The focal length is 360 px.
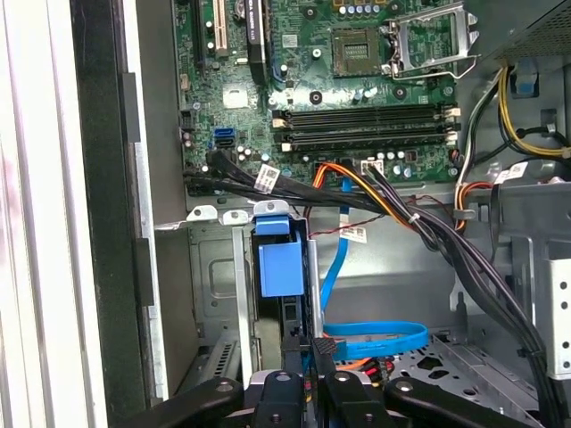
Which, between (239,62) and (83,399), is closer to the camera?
(239,62)

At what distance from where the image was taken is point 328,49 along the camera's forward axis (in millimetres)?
312

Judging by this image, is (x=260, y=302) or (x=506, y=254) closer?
(x=260, y=302)

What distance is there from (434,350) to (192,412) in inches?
10.84

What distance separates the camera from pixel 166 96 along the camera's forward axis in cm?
26.9

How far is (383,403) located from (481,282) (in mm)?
147

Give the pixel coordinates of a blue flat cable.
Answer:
(376,347)

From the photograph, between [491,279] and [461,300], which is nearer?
[491,279]

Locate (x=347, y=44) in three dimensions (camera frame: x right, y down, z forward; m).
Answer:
(0.057, -0.154, 0.311)

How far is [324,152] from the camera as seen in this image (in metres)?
0.309

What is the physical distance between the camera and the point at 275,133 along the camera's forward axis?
312mm

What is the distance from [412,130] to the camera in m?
0.303

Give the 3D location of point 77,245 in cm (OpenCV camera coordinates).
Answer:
(-19.6, 2.6, 33.3)

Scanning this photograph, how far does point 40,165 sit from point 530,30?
0.414 m

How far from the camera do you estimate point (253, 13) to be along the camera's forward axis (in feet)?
0.791

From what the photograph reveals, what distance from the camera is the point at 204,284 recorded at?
12.99 inches

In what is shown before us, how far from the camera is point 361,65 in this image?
0.311 metres

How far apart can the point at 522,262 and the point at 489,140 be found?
132 millimetres
